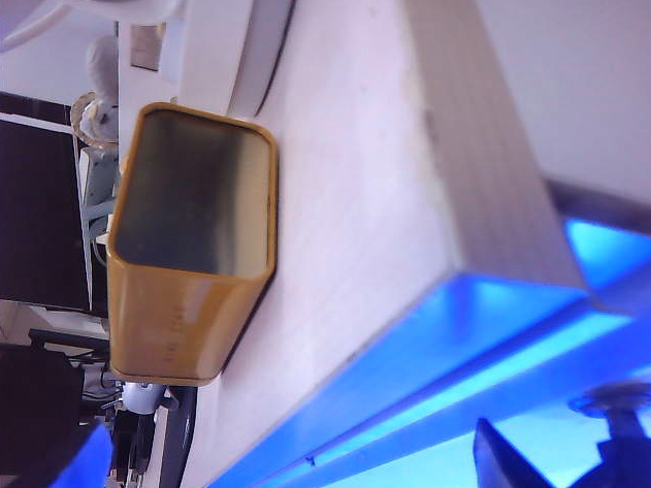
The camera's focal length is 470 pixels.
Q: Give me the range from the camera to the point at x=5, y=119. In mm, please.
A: around 598 mm
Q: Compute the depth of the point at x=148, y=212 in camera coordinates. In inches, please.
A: around 7.0 in
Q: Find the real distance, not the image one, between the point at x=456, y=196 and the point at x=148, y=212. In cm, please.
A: around 13.4 cm
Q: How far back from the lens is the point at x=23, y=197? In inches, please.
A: around 27.8 in
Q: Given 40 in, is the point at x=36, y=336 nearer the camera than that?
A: no
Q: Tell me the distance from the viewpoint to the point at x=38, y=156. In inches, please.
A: around 25.5 in
